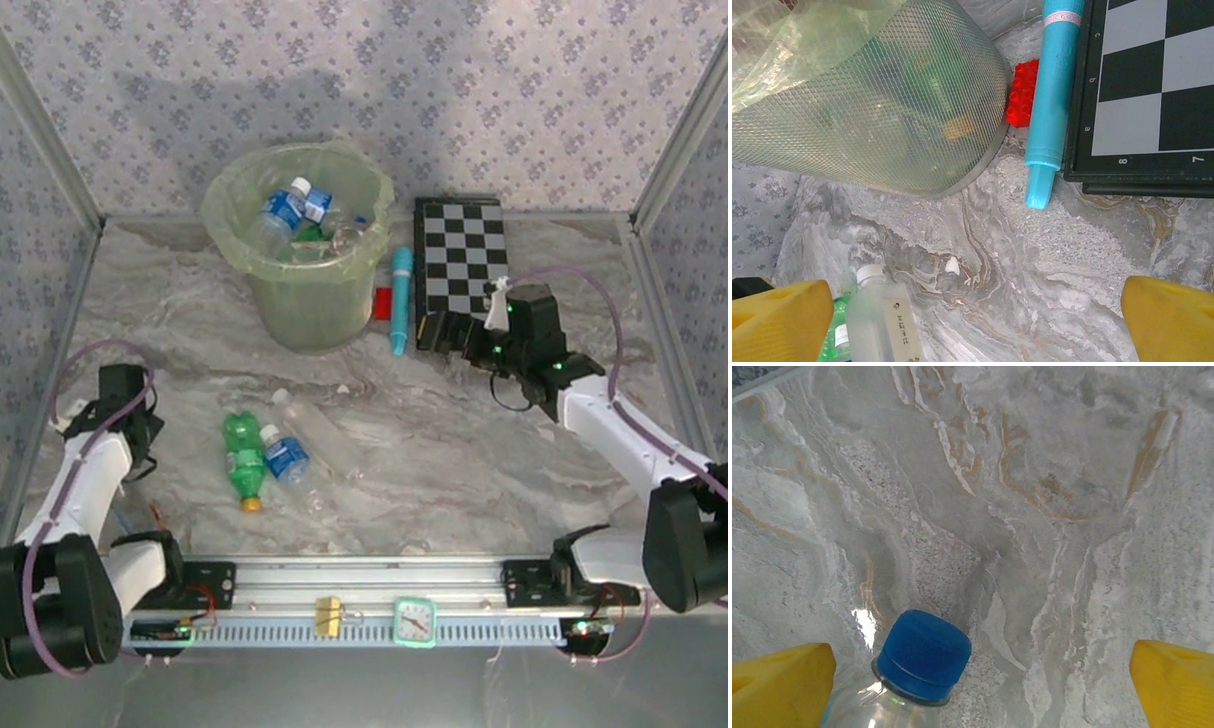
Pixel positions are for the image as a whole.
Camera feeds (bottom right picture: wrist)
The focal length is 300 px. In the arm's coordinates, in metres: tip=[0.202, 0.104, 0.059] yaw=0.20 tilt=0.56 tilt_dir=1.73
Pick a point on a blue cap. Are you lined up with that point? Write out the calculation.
Blue cap: pixel (924, 656)
Going straight down, the gripper lands at: (978, 633)
Gap right in the image ≈ -0.018 m
Gap up in the image ≈ 0.000 m
Image right, in the arm's axes = (cos(yaw), sin(yaw)) = (cos(0.20), sin(0.20)) = (0.980, 0.199)
Image up, in the arm's axes = (-sin(yaw), cos(yaw)) = (-0.199, 0.980)
Move = gap right × image right + gap up × image up = -0.018 × (0.980, 0.199) + 0.000 × (-0.199, 0.980) = (-0.018, -0.004) m
Goal = tip + move = (0.202, 0.104) + (-0.018, -0.004) = (0.184, 0.100) m
Distance to move = √((-0.018)² + (-0.004)²) = 0.018 m
Lined up (within 0.02 m)? 0.018 < 0.02, so yes
